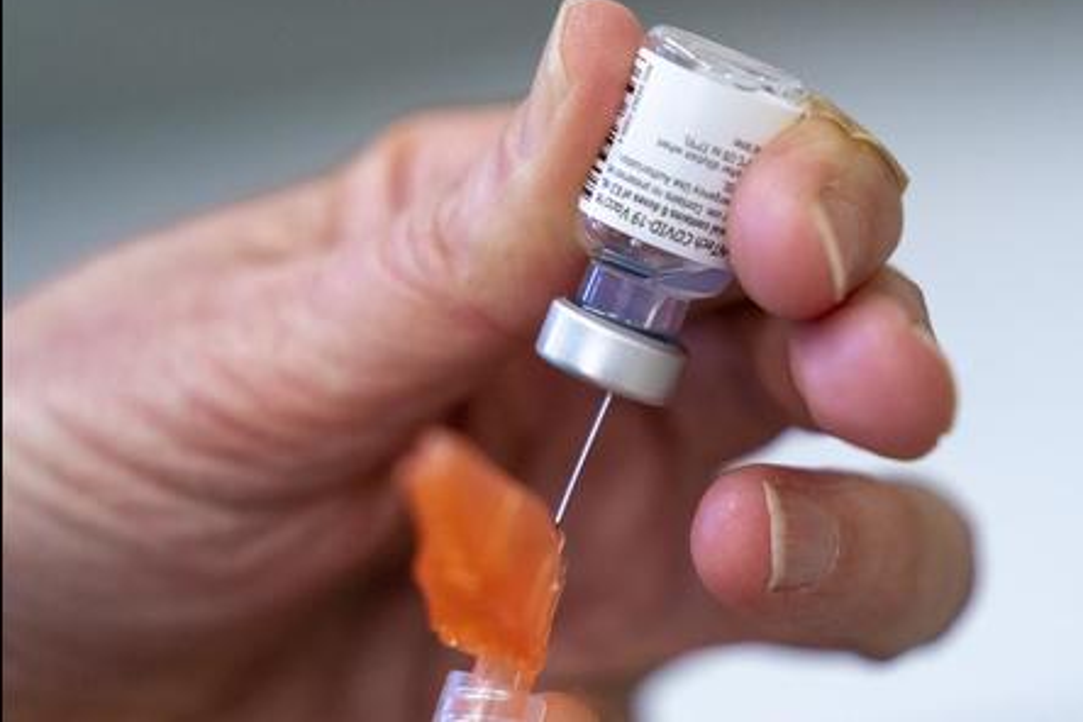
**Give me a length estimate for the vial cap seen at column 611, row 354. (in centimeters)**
1.3cm

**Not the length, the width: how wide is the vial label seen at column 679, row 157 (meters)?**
0.015m

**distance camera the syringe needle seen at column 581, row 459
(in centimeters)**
25.6cm

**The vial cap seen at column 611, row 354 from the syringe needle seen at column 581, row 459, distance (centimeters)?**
2.9cm

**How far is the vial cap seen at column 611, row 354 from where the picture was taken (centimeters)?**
23.0cm

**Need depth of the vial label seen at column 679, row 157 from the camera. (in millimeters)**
221mm

